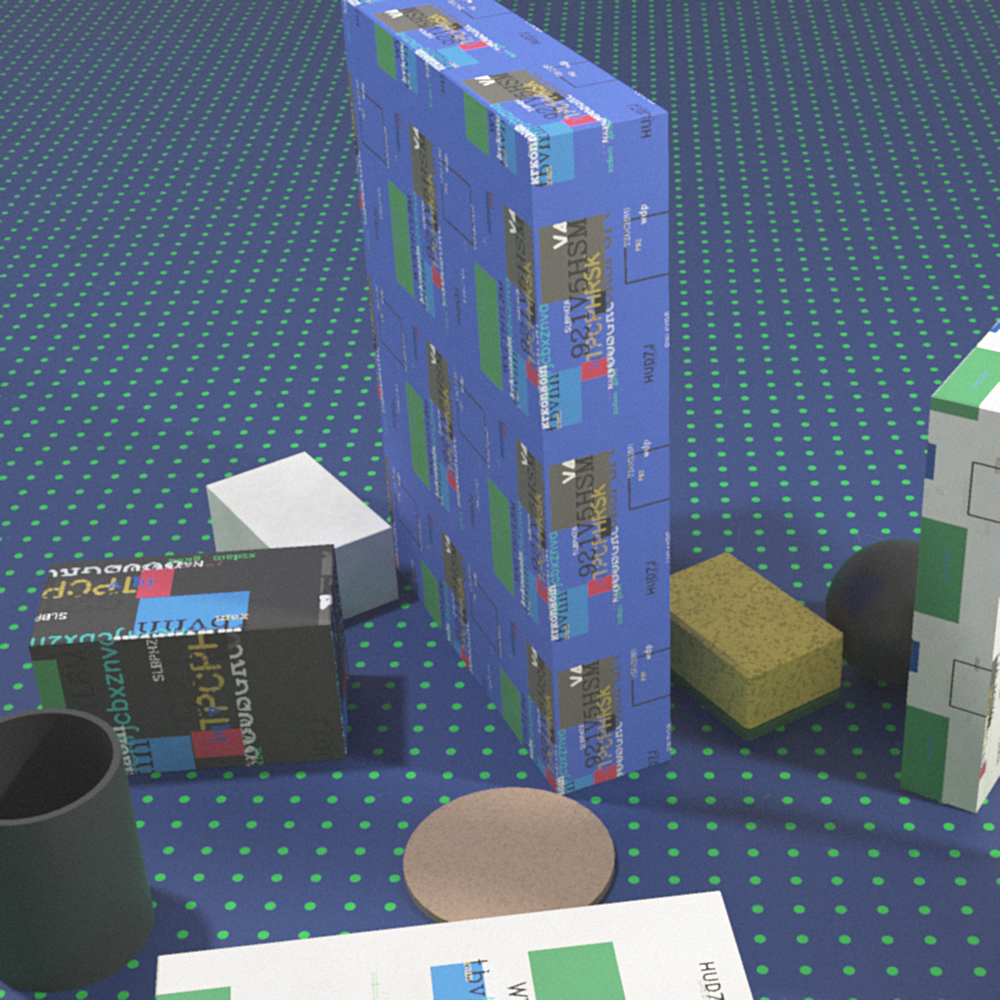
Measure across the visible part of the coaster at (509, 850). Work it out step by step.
True span ≈ 8.7 cm
Opposite edges: (404, 863), (610, 839)
Span in pixels = √((610 − 404)² + (863 − 839)²) = 207 px
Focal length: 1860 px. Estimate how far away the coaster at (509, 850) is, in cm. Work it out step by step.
Depth = focal length × true span / span in pixels = 1860 × 8.7 / 207 = 78.2 cm
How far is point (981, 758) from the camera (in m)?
0.772
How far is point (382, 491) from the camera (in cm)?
104.0
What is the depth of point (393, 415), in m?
0.906
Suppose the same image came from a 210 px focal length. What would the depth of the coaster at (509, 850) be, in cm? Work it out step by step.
Depth = focal length × true span / span in pixels = 210 × 8.7 / 207 = 8.8 cm
